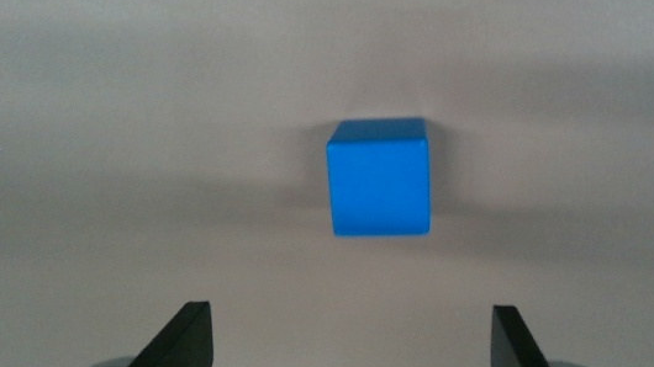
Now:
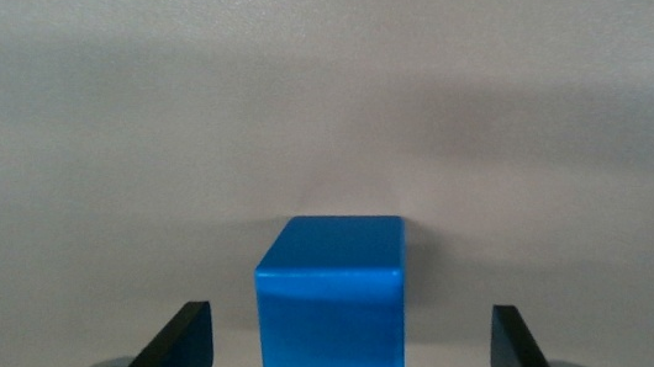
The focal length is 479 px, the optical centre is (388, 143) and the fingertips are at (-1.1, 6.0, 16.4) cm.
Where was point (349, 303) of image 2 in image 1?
[391, 164]
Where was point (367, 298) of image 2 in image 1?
[403, 160]
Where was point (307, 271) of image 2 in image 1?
[362, 144]
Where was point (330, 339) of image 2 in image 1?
[378, 190]
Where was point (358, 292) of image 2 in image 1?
[397, 156]
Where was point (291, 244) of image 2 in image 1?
[348, 130]
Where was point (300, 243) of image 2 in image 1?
[354, 129]
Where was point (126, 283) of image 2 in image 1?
[219, 174]
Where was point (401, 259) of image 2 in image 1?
[426, 137]
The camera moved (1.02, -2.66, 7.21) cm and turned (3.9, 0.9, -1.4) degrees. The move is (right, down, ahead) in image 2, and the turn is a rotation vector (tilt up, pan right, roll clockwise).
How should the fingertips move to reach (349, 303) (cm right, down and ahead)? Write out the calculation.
Match in image 1: (391, 164)
Lens distortion: small
Without the rotation = (391, 164) rotated by (-3.9, -0.9, 1.4) degrees = (383, 197)
Shift in y = 197 - 303 = -106 px
Pixels from centre = 197 - 143 = 54 px
Depth = (focal length × move down - pixels from centre × move ahead) / shift = (479 × (-2.66) - 54 × 7.21) / (-106) = (-1274.14 - 389.34) / (-106) = -1663.48 / (-106) = 15.7 cm
Right of the camera = (x - centre x) × depth / focal length = (349 - 388) × 15.7 / 479 = -1.3 cm
Down from the camera = (y - centre y) × depth / focal length = (303 - 143) × 15.7 / 479 = 5.2 cm
From the fingertips = (right, down, depth) - fingertips = (-1.3, 5.2, 15.7) - (-1.1, 6.0, 16.4) = (-0.2, -0.8, -0.7) cm
Would the fingertips close on that exact spot? yes
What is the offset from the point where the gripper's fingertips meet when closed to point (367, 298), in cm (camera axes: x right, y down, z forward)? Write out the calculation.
Match in image 1: (403, 160)
Lens distortion: small
Without the rotation = (403, 160) rotated by (-3.9, -0.9, 1.4) degrees = (395, 193)
Shift in y = 193 - 298 = -105 px
Pixels from centre = 193 - 143 = 50 px
Depth = (focal length × move down - pixels from centre × move ahead) / shift = (479 × (-2.66) - 50 × 7.21) / (-105) = (-1274.14 - 360.5) / (-105) = -1634.64 / (-105) = 15.6 cm
Right of the camera = (x - centre x) × depth / focal length = (367 - 388) × 15.6 / 479 = -0.7 cm
Down from the camera = (y - centre y) × depth / focal length = (298 - 143) × 15.6 / 479 = 5.0 cm
From the fingertips = (right, down, depth) - fingertips = (-0.7, 5.0, 15.6) - (-1.1, 6.0, 16.4) = (0.4, -1.0, -0.8) cm
Would the fingertips close on that exact spot? maybe
